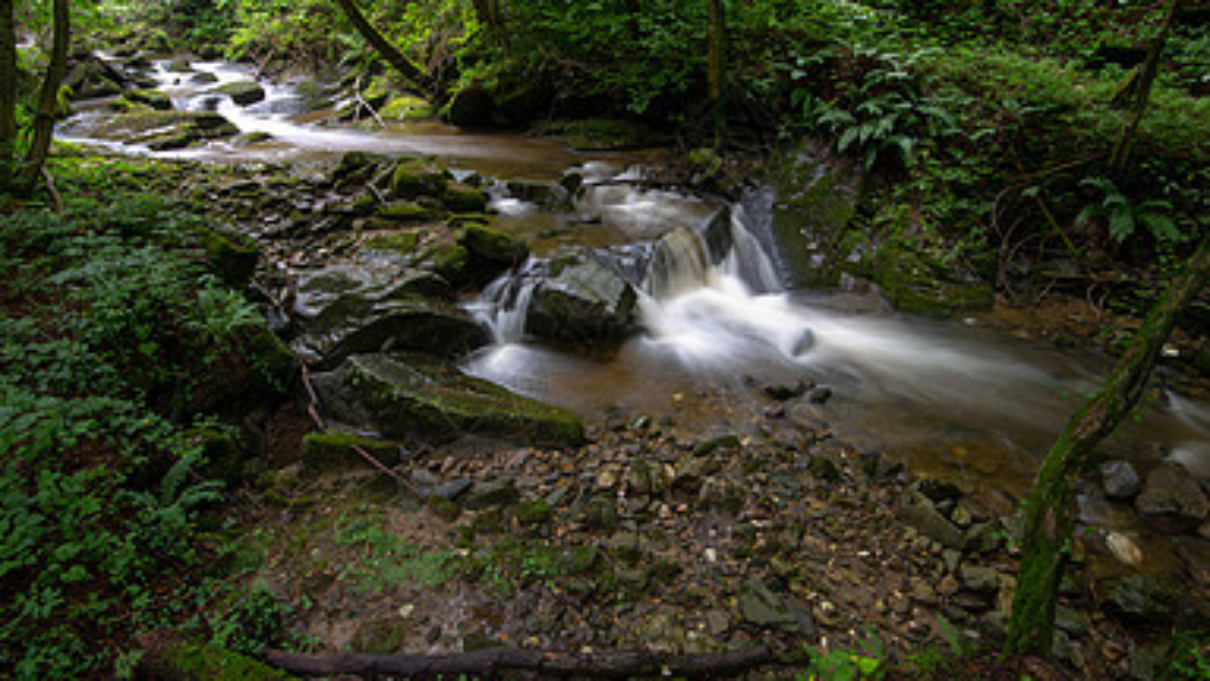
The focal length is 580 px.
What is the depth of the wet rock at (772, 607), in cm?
290.6
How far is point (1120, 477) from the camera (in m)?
3.951
